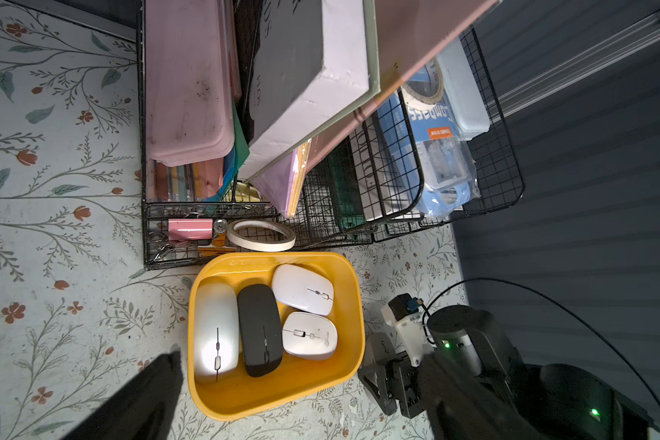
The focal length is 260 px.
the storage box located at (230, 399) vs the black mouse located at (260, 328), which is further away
the black mouse
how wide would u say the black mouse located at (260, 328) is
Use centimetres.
5.6cm
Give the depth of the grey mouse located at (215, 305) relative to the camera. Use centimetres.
31.3cm
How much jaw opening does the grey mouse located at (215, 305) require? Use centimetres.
5.4cm
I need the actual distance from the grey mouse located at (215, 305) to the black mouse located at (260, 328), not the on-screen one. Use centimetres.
6.7cm
